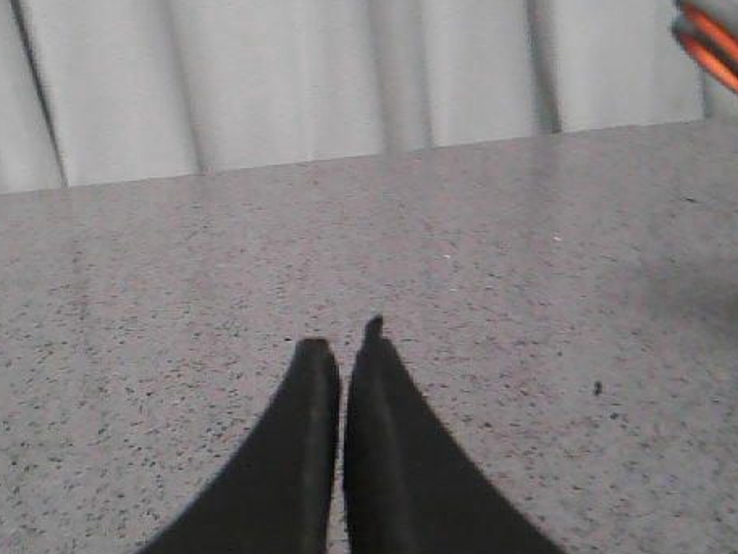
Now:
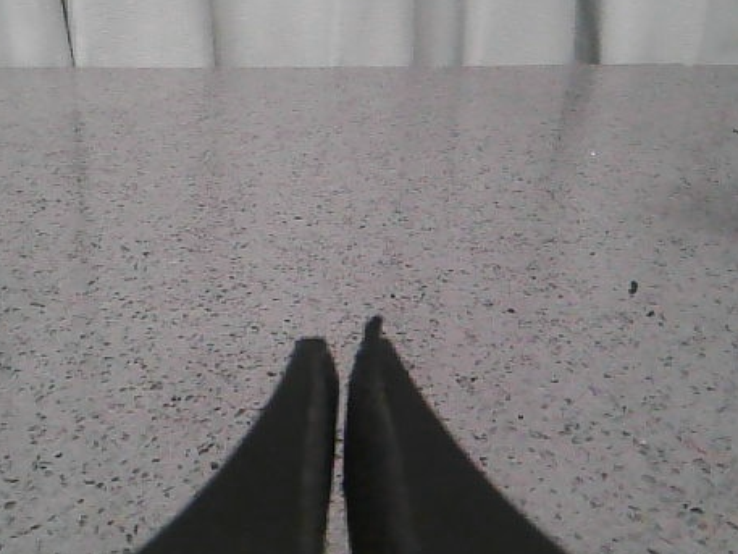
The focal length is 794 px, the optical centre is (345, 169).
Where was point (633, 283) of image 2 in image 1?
[597, 379]
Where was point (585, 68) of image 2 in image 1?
[548, 138]
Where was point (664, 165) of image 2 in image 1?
[623, 243]
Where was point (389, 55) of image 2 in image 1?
[363, 144]
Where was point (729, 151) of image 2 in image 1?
[682, 221]
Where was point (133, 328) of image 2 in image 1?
[145, 476]
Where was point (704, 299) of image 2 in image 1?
[662, 390]
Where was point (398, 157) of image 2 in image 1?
[377, 259]
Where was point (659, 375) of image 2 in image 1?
[622, 477]
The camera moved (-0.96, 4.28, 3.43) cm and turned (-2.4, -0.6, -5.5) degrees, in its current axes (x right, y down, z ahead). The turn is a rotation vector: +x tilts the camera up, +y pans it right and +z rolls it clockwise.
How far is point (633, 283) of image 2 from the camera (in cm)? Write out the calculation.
In image 1: (597, 379)
Lens distortion: small
Corrected for the turn = (597, 379) rotated by (2.4, 0.6, 5.5) degrees = (584, 368)
Disparity in y = 368 − 283 = 85 px
Pixels from centre = 368 − 169 = 199 px
Depth = (focal length × move down − pixels from centre × move ahead) / disparity = (794 × 4.28 − 199 × 3.43) / 85 = (3398.32 − 682.57) / 85 = 2715.75 / 85 = 31.9 cm
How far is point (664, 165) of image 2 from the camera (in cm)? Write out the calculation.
In image 1: (623, 243)
Lens distortion: small
Corrected for the turn = (623, 243) rotated by (2.4, 0.6, 5.5) degrees = (625, 236)
Disparity in y = 236 − 165 = 71 px
Pixels from centre = 236 − 169 = 67 px
Depth = (focal length × move down − pixels from centre × move ahead) / disparity = (794 × 4.28 − 67 × 3.43) / 71 = (3398.32 − 229.81) / 71 = 3168.51 / 71 = 44.6 cm
